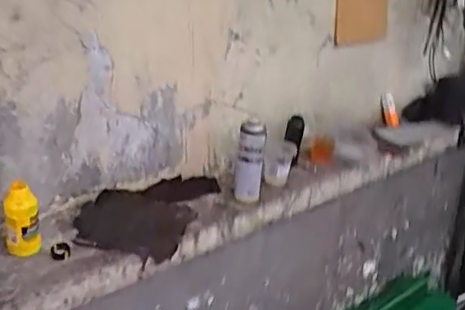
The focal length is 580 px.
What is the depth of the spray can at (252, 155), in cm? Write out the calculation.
Edge pixels: (255, 118), (245, 203)
Actual span ≈ 20.9 cm
Apparent span = sqrt((255 - 245)^2 + (203 - 118)^2) = 86 px
Depth = focal length * actual span / apparent span = 580 * 20.9 / 86 = 141.0 cm
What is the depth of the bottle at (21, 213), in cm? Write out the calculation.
Edge pixels: (18, 179), (24, 257)
Actual span ≈ 15.5 cm
Apparent span = sqrt((24 - 18)^2 + (257 - 179)^2) = 78 px
Depth = focal length * actual span / apparent span = 580 * 15.5 / 78 = 115.3 cm
